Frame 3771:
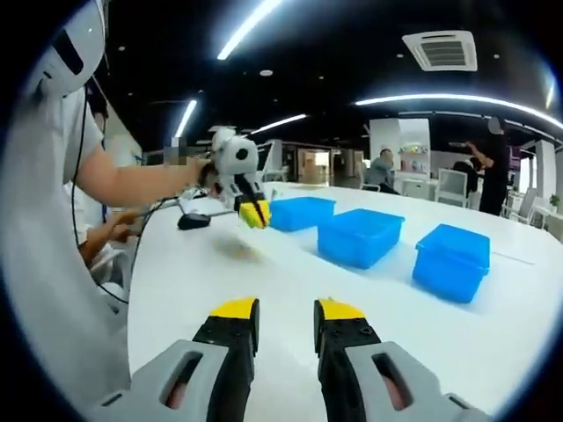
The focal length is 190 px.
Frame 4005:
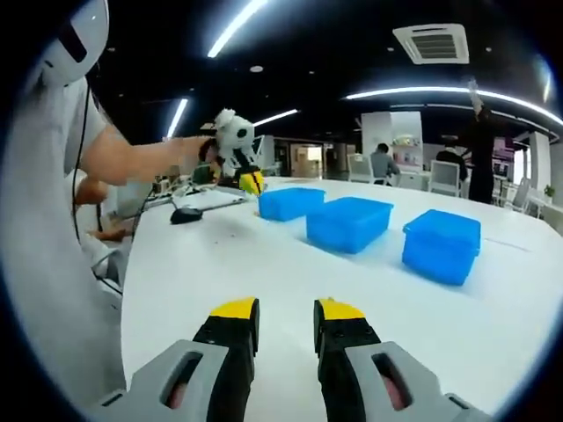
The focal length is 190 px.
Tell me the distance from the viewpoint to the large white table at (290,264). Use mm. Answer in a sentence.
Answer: The distance from the camera to the large white table at (290,264) is 257 mm.
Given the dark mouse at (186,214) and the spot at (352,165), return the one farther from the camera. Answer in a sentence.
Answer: In this photo, of the dark mouse at (186,214) and the spot at (352,165), the more distant one is the spot at (352,165).
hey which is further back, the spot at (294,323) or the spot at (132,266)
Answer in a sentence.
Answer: Of the spot at (294,323) and the spot at (132,266), the more remote from the camera is the spot at (132,266).
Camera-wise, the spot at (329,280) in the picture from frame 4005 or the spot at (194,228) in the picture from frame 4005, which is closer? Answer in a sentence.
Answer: Checking the spot at (329,280) in the picture from frame 4005 against the spot at (194,228) in the picture from frame 4005, the one with less depth is the spot at (329,280) in the picture from frame 4005.
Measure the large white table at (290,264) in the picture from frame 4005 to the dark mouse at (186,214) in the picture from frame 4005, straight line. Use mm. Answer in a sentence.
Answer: The actual distance between the large white table at (290,264) in the picture from frame 4005 and the dark mouse at (186,214) in the picture from frame 4005 is close to 355 mm.
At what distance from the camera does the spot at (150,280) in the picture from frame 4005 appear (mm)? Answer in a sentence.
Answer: The range from the camera to the spot at (150,280) in the picture from frame 4005 is 200 mm.
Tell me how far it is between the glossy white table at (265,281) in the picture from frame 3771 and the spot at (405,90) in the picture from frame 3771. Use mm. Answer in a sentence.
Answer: distance from the glossy white table at (265,281) in the picture from frame 3771 to the spot at (405,90) in the picture from frame 3771 is roughly 4003 mm
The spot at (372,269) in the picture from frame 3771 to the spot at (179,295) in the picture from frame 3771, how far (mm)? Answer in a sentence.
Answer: As the crow flies, the spot at (372,269) in the picture from frame 3771 to the spot at (179,295) in the picture from frame 3771 is 280 mm.
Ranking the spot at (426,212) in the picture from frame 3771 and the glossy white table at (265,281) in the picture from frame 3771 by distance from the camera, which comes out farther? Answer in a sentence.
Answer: Between the spot at (426,212) in the picture from frame 3771 and the glossy white table at (265,281) in the picture from frame 3771, the one lying at greater depth is the spot at (426,212) in the picture from frame 3771.
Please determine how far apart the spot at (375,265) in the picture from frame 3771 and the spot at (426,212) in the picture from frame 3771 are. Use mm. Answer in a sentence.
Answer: The estimated distance from the spot at (426,212) in the picture from frame 3771 to the spot at (375,265) in the picture from frame 3771 is 504 mm.
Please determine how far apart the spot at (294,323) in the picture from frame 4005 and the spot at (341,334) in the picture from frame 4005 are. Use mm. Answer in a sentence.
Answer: The real-world distance between the spot at (294,323) in the picture from frame 4005 and the spot at (341,334) in the picture from frame 4005 is approximately 100 mm.
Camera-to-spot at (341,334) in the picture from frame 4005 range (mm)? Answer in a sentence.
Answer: The picture puts the spot at (341,334) in the picture from frame 4005 at a depth of 66 mm.
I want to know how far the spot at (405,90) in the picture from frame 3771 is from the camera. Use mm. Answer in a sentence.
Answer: The depth of the spot at (405,90) in the picture from frame 3771 is 2427 mm.
